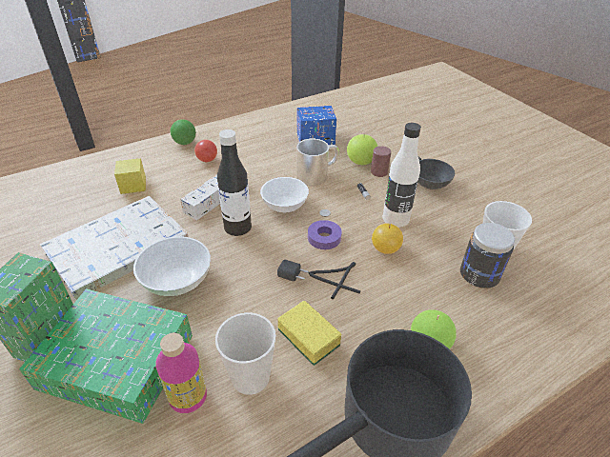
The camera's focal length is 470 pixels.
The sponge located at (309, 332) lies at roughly 78.4 centimeters from the camera.
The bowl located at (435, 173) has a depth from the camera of 116.9 centimeters.
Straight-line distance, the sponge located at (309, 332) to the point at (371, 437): 20.4 centimeters.
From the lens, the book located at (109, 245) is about 94.5 centimeters away.
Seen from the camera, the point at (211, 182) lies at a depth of 107.9 centimeters.
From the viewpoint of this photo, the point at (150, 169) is 118.4 centimeters away.
